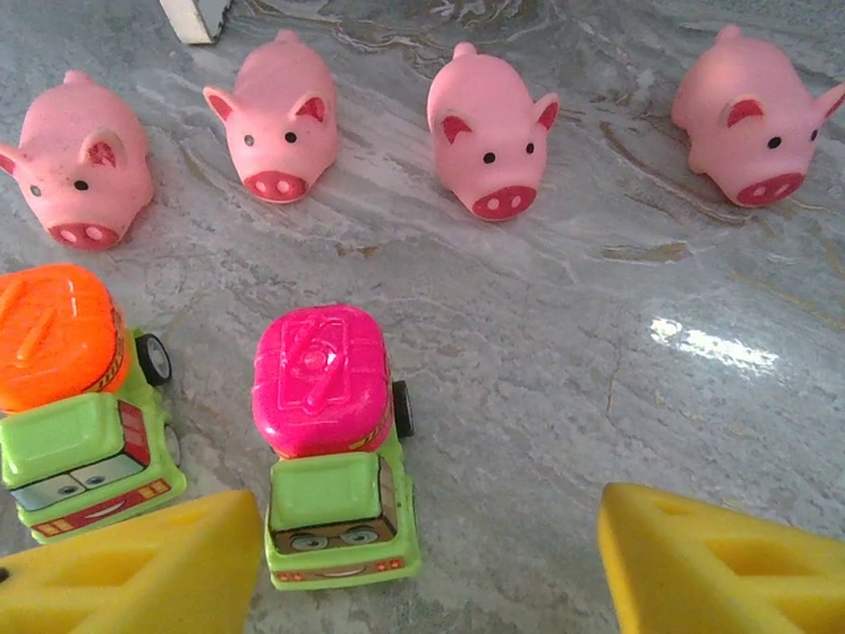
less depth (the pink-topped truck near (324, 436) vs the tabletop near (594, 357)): The pink-topped truck.
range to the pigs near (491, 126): 130mm.
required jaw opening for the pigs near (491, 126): 37mm.
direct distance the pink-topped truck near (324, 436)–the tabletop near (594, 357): 73mm.
